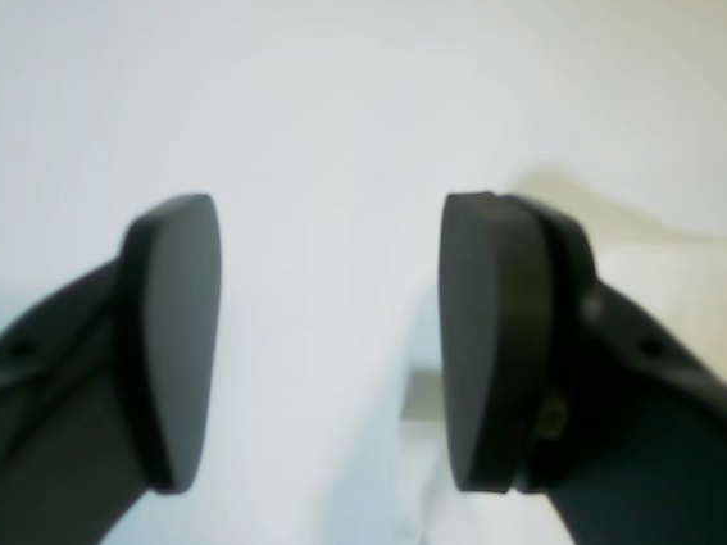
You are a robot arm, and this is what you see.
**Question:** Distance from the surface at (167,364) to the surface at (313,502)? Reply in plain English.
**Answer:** Straight-line distance, the surface at (313,502) to the surface at (167,364): 0.129 m.

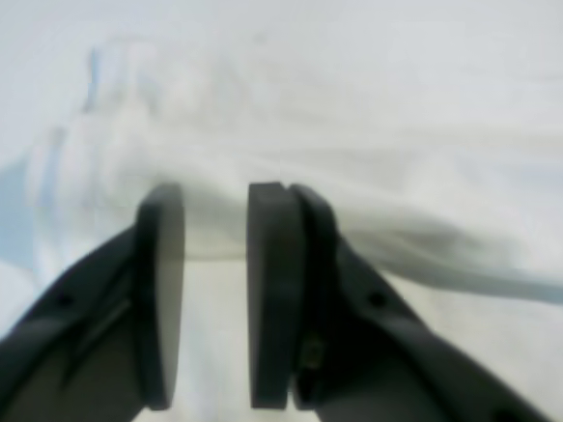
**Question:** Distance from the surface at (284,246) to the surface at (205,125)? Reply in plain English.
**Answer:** Straight-line distance, the surface at (205,125) to the surface at (284,246): 0.143 m.

